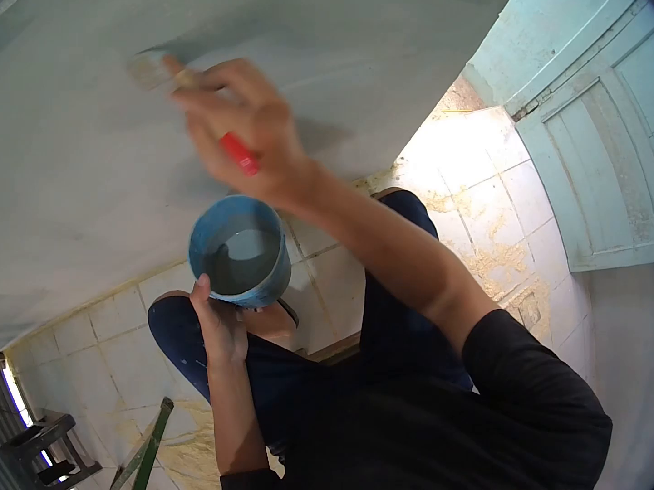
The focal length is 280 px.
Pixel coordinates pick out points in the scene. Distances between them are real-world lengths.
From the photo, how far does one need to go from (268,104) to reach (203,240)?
26.6 centimetres

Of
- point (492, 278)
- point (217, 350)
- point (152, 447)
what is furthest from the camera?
point (492, 278)

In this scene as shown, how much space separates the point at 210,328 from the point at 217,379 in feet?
0.254

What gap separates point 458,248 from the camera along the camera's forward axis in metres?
0.962

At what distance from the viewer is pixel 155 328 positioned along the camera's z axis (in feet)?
1.220

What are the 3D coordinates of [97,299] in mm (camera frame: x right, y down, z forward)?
(-867, 210, 787)

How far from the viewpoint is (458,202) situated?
0.982 m

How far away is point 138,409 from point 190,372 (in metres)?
0.795

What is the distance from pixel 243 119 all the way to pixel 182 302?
31.0cm

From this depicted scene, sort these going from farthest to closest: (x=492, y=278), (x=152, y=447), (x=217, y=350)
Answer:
(x=492, y=278) > (x=152, y=447) > (x=217, y=350)

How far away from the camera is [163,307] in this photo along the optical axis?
375 millimetres

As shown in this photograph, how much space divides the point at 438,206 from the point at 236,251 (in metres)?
0.784

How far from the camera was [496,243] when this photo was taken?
972mm

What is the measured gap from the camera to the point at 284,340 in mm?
771

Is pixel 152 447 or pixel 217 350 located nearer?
pixel 217 350

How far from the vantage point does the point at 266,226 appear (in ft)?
1.502

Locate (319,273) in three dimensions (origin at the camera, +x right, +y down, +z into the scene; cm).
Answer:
(-2.4, 9.1, 90.2)

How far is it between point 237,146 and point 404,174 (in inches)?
35.19

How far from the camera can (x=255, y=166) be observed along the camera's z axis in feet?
0.624

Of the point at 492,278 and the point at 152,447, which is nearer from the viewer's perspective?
the point at 152,447

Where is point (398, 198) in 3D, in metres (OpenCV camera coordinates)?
(0.101, -0.065, 0.381)

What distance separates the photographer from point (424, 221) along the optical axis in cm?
38.7
